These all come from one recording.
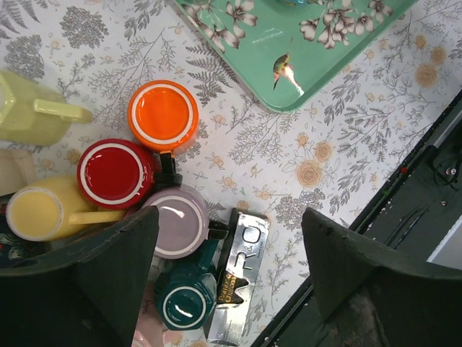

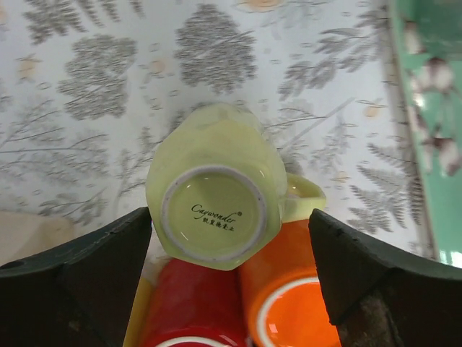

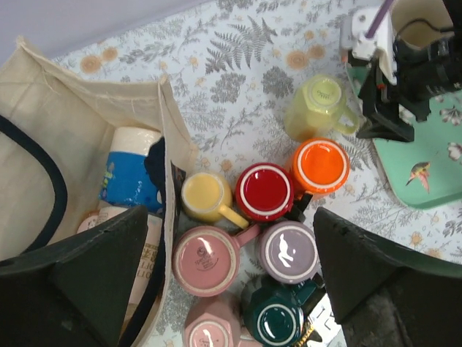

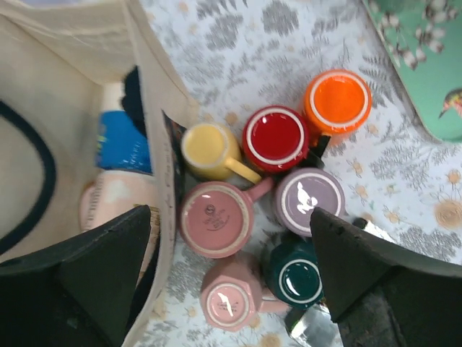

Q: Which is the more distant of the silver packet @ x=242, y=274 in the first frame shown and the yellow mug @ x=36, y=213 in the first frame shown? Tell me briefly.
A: The more distant is the silver packet.
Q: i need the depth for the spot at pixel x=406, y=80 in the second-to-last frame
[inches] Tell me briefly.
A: Around 12.3 in.
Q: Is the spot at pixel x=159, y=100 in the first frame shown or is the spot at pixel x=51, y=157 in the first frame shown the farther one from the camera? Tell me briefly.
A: The spot at pixel x=51, y=157 in the first frame shown, by depth.
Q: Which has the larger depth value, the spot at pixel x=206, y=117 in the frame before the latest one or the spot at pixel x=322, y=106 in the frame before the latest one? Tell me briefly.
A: That's the spot at pixel x=206, y=117 in the frame before the latest one.
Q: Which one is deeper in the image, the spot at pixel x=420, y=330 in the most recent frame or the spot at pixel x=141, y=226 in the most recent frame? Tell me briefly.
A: Farther: the spot at pixel x=141, y=226 in the most recent frame
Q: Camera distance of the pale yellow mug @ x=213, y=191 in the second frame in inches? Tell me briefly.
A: Around 4.6 in.
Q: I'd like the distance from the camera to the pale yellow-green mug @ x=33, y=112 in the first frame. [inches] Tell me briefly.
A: The pale yellow-green mug @ x=33, y=112 in the first frame sits about 12.1 in away.
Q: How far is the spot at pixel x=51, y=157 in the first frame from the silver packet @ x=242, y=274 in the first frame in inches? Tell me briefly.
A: Straight line: 12.3 in.
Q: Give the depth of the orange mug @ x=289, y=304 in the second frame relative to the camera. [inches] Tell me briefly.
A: Roughly 6.9 in from the viewpoint.
